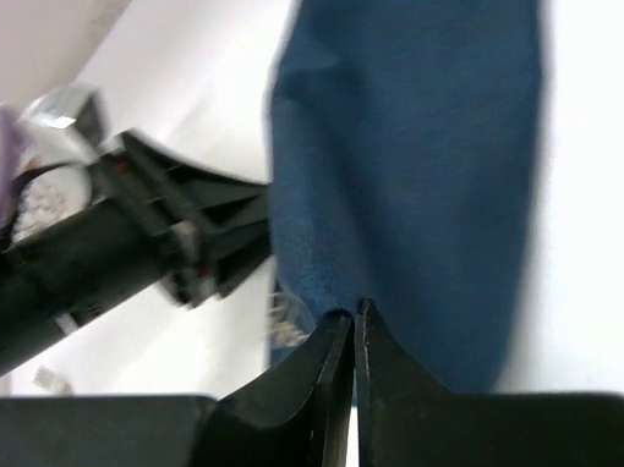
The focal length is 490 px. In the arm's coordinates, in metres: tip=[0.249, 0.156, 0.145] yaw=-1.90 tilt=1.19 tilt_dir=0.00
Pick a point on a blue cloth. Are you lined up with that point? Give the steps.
Blue cloth: at (405, 98)
Where the gripper would land, going straight down: (506, 320)
Error right in the image ≈ -0.043 m
Error up in the image ≈ 0.125 m
Image right, in the arm's axes = (cos(yaw), sin(yaw)) = (cos(-1.90), sin(-1.90)) = (-0.323, -0.946)
Image up, in the arm's axes = (-sin(yaw), cos(yaw)) = (0.946, -0.323)
Move = error right * image right + error up * image up = -0.043 * (-0.323, -0.946) + 0.125 * (0.946, -0.323) = (0.132, 0.000) m
Target = tip + move = (0.249, 0.156) + (0.132, 0.000) = (0.381, 0.156) m
Length of the move = sqrt(0.132^2 + 0.000^2) = 0.132 m
Lined up (within 0.02 m)? 0.132 >= 0.02, so no
